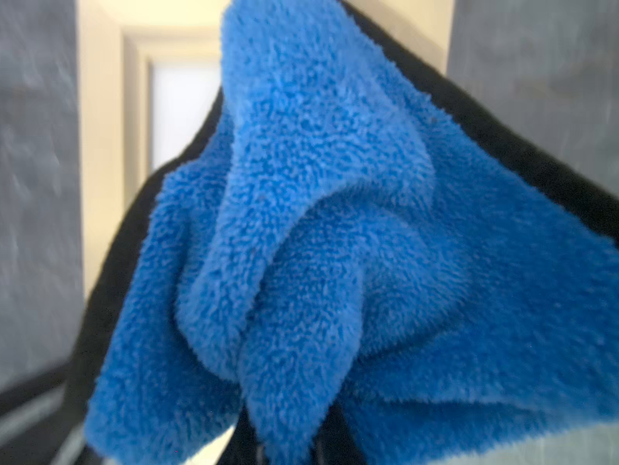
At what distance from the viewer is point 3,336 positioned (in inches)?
5.29

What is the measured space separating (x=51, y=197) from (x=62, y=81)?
5.6 centimetres

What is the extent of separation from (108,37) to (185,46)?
35mm

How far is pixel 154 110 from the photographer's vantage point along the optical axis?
0.363 ft

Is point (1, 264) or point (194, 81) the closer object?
point (194, 81)

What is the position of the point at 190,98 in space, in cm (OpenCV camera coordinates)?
(-5.2, -5.4, 10.8)

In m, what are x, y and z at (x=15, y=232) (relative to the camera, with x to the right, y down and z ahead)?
(-0.163, 0.000, 0.128)

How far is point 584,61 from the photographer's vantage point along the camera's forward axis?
117mm

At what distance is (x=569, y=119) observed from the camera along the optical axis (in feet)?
0.391

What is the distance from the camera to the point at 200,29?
10.2 centimetres

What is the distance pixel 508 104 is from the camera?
0.119 metres

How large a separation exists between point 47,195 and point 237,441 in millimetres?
154

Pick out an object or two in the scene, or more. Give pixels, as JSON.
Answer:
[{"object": "blue cloth", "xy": [315, 242]}]

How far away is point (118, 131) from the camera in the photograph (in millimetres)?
109

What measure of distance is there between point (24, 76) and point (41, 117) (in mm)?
21

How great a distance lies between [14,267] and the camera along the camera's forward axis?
5.12 inches
